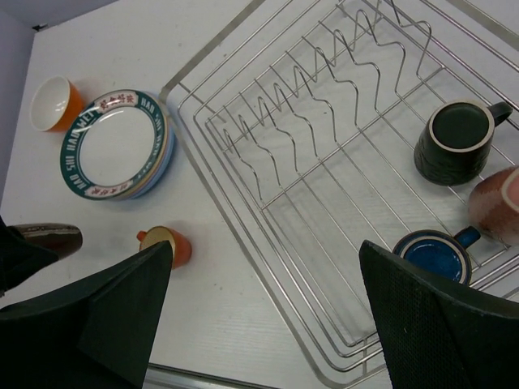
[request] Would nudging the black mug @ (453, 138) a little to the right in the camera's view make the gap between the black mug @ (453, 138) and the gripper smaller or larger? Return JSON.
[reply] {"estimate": "larger"}
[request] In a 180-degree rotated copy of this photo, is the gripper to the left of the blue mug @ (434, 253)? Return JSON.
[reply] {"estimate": "no"}
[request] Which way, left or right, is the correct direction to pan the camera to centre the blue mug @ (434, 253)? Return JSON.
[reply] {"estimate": "right"}
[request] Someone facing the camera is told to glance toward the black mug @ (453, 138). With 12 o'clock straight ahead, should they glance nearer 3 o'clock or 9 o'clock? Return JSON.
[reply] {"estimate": "9 o'clock"}
